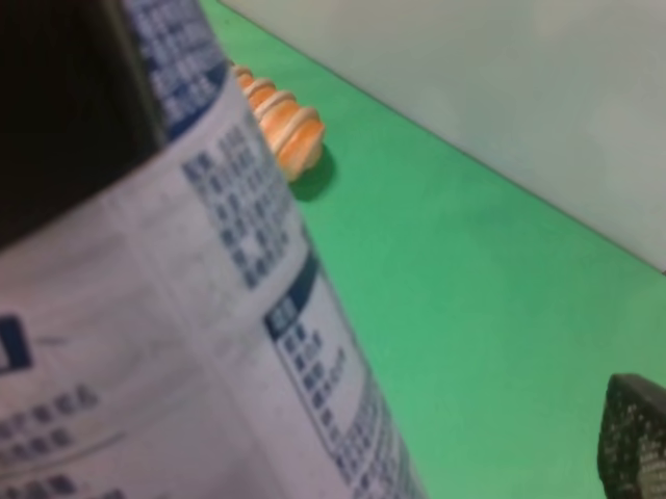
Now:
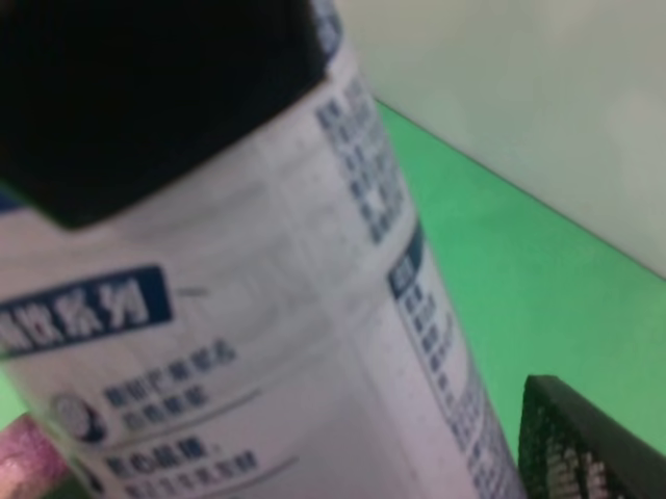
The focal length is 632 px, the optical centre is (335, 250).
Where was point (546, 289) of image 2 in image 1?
[543, 284]
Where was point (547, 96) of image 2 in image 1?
[543, 90]
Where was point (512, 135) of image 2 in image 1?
[508, 130]
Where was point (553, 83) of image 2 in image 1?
[548, 78]
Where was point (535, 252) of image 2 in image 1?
[531, 247]
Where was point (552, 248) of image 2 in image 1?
[548, 243]
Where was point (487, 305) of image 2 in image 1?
[484, 300]
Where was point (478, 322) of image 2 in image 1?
[474, 318]
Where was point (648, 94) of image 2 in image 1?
[643, 87]
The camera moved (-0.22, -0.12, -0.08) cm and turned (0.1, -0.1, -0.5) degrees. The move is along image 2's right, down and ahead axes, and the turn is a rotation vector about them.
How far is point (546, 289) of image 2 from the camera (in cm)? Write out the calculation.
In image 1: (543, 284)
Lens distortion: small
Without the rotation = (543, 284) rotated by (-0.1, 0.1, 0.5) degrees = (544, 287)
Disparity in x = 544 − 546 = -2 px, too small to triangulate
Estimated depth ≈ 42.1 cm
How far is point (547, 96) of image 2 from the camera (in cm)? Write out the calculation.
In image 1: (543, 90)
Lens distortion: small
Without the rotation = (543, 90) rotated by (-0.1, 0.1, 0.5) degrees = (546, 93)
Disparity in y = 93 − 96 = -3 px, too small to triangulate
Estimated depth ≈ 42.8 cm
